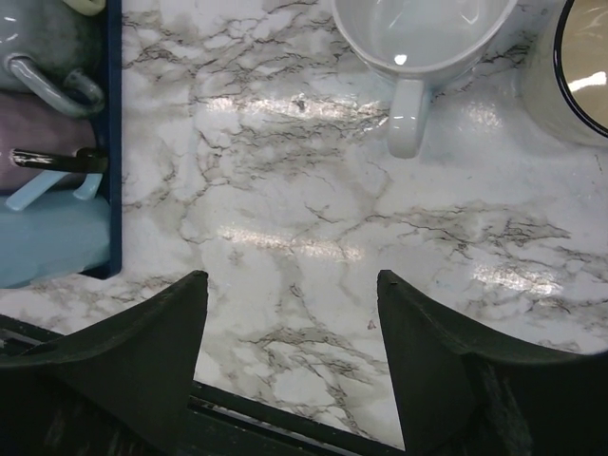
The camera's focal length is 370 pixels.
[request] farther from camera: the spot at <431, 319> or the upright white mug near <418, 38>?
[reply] The upright white mug near <418, 38>
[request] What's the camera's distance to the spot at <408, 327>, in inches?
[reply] Approx. 4.0 inches
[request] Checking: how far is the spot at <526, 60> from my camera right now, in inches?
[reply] Approx. 9.0 inches
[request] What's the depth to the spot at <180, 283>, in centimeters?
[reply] Approx. 12.7 centimeters
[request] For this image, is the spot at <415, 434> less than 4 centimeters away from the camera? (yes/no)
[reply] No
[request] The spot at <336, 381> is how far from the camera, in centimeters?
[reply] Approx. 32.5 centimeters
